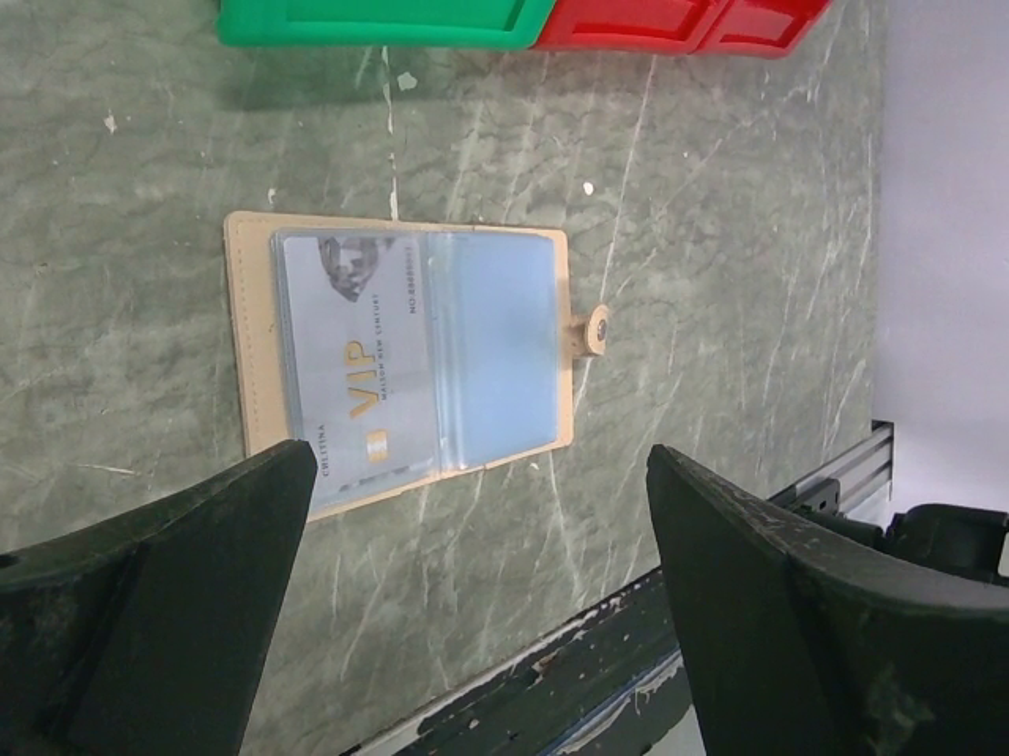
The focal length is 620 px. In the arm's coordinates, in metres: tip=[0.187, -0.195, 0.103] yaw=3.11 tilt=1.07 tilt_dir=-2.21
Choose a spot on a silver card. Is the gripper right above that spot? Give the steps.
Silver card: pixel (355, 378)
Where the gripper would land: (320, 424)
Error right in the image: about 0.015 m
Error up in the image: about 0.015 m
Image right, in the arm's axes = (cos(yaw), sin(yaw)) = (cos(3.11), sin(3.11)) = (-1.000, 0.032)
Image up, in the arm's axes = (-sin(yaw), cos(yaw)) = (-0.032, -1.000)
Move = error right * image right + error up * image up = 0.015 * (-1.000, 0.032) + 0.015 * (-0.032, -1.000) = (-0.015, -0.015) m
Target = tip + move = (0.187, -0.195) + (-0.015, -0.015) = (0.172, -0.210) m
Length of the move = sqrt((-0.015)^2 + (-0.015)^2) = 0.021 m
Lined up (within 0.02 m)? 0.021 >= 0.02, so no
